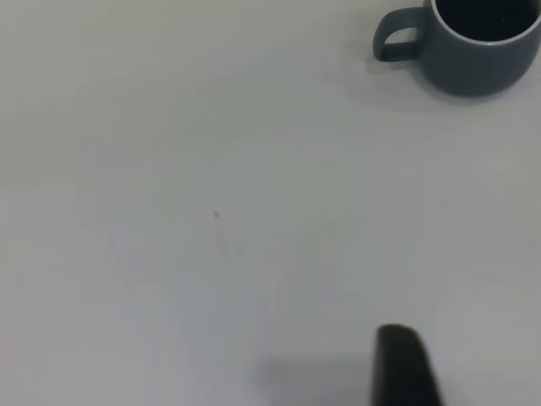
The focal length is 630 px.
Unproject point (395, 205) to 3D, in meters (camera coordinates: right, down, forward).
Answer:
(0.101, 0.002, 0.507)

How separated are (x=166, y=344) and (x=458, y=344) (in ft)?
0.751

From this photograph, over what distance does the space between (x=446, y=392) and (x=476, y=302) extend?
0.233 ft

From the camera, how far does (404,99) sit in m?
0.530

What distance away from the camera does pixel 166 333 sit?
0.511m

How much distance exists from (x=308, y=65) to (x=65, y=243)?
0.856 ft

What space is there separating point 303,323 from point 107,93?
0.274 metres

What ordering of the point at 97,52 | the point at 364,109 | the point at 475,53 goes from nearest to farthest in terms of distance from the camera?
the point at 475,53
the point at 364,109
the point at 97,52

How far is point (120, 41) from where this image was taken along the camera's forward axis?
0.589 meters

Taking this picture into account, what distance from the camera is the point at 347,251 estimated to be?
0.504 metres

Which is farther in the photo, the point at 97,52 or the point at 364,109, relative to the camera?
the point at 97,52

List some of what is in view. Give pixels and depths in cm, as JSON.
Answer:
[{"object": "coffee", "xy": [489, 3], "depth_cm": 49.3}]

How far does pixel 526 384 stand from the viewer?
0.456 metres

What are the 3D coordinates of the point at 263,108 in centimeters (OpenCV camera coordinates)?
(-0.6, -8.2, 54.9)

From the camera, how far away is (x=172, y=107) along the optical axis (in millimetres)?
563

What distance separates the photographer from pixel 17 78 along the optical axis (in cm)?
59.7

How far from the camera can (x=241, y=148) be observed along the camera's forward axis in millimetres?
543

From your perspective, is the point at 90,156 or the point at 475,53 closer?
the point at 475,53
